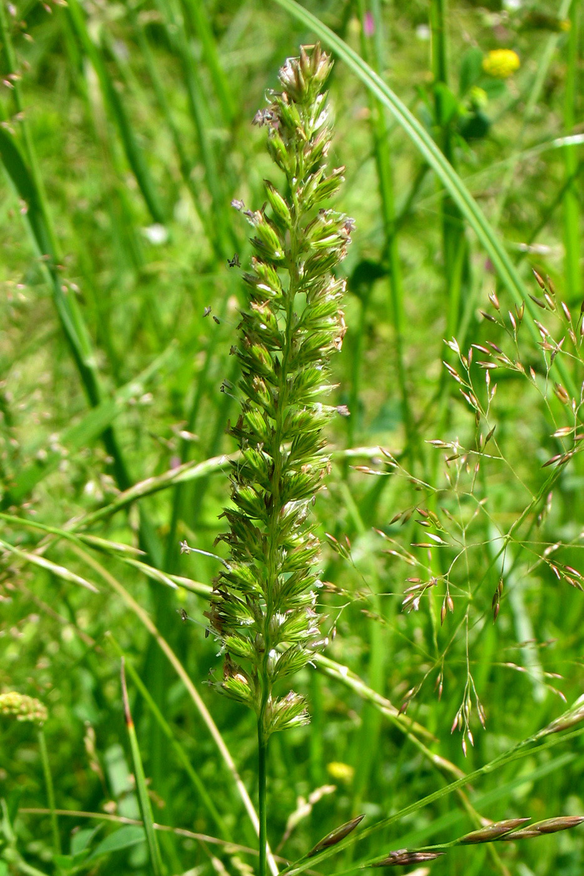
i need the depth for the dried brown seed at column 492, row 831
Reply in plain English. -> 11.5 cm from the camera.
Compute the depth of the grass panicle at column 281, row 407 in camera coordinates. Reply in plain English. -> Roughly 12.2 cm.
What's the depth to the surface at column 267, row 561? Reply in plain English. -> It's about 12.4 cm away.
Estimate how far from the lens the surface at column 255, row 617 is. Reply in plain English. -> 12.5 cm from the camera.
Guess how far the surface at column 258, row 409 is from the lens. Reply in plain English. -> I'd say 12.3 cm.
